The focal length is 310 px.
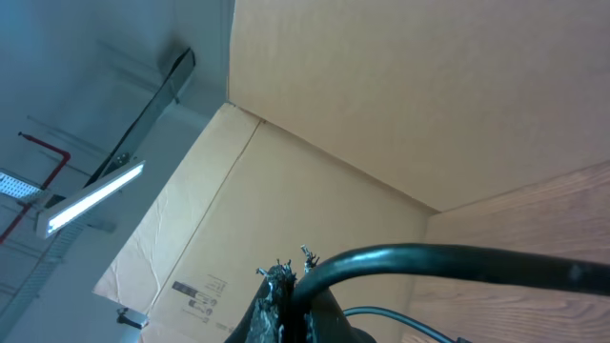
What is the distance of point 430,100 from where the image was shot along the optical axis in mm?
591

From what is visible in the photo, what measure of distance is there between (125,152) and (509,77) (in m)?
3.385

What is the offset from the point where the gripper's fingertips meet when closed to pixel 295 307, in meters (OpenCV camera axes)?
(-0.001, -0.003, -0.024)

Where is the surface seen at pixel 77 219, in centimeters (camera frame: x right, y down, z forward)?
(-219.4, 48.7, 299.1)

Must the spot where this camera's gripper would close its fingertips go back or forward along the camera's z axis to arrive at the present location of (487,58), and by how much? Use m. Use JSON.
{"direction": "forward", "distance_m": 0.376}

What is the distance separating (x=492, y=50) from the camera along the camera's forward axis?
0.457 m

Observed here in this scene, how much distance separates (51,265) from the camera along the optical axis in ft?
9.552

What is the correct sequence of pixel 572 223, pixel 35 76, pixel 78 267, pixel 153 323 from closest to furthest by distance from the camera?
1. pixel 572 223
2. pixel 153 323
3. pixel 35 76
4. pixel 78 267

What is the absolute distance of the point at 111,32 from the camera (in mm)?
2824

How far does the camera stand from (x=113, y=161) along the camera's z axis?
3030 millimetres

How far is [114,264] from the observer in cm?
75.7

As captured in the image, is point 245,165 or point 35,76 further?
point 35,76

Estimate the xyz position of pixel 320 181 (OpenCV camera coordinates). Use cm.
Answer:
(5.8, 3.7, 97.4)

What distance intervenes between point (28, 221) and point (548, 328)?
149.03 inches

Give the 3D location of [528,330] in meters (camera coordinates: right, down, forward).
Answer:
(0.411, 0.291, 0.556)

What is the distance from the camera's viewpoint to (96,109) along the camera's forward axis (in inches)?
123.31

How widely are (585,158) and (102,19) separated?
3445 mm

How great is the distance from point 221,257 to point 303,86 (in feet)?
1.624

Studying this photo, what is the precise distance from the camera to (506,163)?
659 millimetres

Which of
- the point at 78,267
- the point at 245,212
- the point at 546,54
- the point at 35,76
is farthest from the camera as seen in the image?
the point at 78,267

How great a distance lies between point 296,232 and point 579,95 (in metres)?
0.687

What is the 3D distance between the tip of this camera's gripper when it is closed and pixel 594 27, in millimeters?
509

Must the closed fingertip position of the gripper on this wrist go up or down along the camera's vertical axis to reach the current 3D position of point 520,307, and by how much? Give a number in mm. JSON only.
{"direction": "down", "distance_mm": 230}

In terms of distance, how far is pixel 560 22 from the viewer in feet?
1.283

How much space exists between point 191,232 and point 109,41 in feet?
9.528

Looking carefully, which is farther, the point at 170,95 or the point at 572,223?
the point at 170,95

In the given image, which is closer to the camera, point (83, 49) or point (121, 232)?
point (83, 49)
